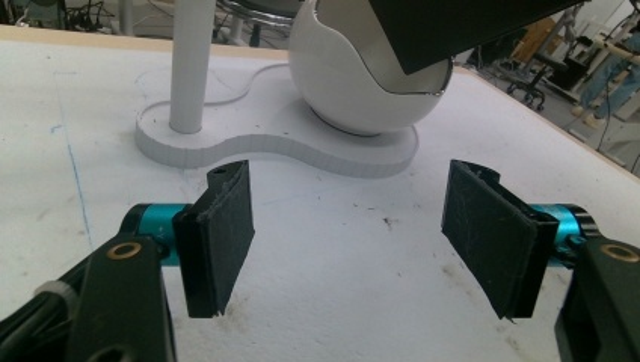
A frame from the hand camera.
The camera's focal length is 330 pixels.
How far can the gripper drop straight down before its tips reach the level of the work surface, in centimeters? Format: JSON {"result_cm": 7.6}
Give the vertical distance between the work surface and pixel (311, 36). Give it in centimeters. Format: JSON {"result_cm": 8.2}
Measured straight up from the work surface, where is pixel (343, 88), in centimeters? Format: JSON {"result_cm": 6.0}
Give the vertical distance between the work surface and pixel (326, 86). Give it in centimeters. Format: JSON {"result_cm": 5.5}
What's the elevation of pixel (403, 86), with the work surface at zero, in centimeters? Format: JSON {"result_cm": 5.4}
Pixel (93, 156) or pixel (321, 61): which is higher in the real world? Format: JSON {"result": "pixel (321, 61)"}
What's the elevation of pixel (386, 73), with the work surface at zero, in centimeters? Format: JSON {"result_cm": 5.4}
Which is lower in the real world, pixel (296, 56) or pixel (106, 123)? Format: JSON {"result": "pixel (106, 123)"}
